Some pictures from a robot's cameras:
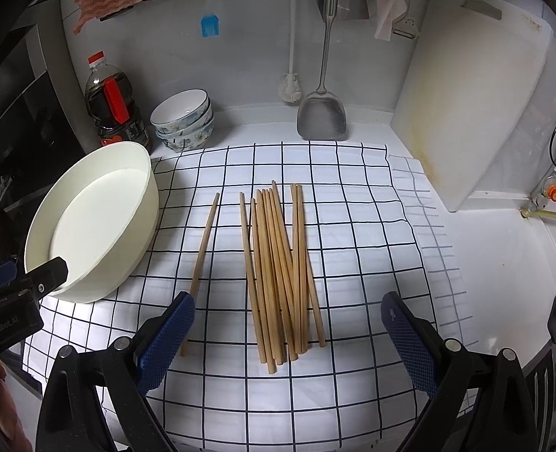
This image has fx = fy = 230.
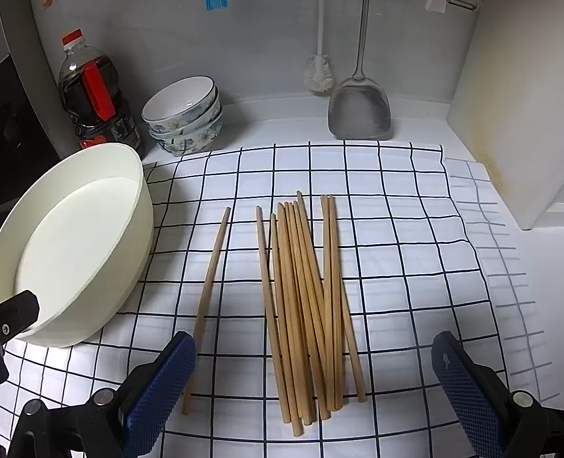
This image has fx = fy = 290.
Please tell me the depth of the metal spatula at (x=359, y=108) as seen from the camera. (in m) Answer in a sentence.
The camera's distance to the metal spatula at (x=359, y=108) comes out to 0.380 m.

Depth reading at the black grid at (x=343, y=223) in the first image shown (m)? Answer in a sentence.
The picture puts the black grid at (x=343, y=223) in the first image shown at a depth of 0.313 m.

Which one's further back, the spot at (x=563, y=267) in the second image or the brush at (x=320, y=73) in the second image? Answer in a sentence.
Of the two, the spot at (x=563, y=267) in the second image and the brush at (x=320, y=73) in the second image, the farther is the brush at (x=320, y=73) in the second image.

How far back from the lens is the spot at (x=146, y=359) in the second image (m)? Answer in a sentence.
The distance from the camera to the spot at (x=146, y=359) in the second image is 0.247 m.

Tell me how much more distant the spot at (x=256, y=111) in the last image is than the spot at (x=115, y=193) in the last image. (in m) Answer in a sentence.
The spot at (x=256, y=111) in the last image sits deeper in the scene than the spot at (x=115, y=193) in the last image, by 0.107 m.

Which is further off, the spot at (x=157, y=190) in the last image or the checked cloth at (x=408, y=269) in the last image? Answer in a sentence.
When the spot at (x=157, y=190) in the last image and the checked cloth at (x=408, y=269) in the last image are compared by camera distance, the farther is the spot at (x=157, y=190) in the last image.

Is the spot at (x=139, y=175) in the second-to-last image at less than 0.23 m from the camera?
No

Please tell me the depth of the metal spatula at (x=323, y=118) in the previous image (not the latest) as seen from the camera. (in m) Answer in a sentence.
The scene depth at the metal spatula at (x=323, y=118) in the previous image (not the latest) is 0.378 m.

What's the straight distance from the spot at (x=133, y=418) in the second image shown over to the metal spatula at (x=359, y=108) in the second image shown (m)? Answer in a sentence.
Measured in 3D, the distance from the spot at (x=133, y=418) in the second image shown to the metal spatula at (x=359, y=108) in the second image shown is 0.416 m.

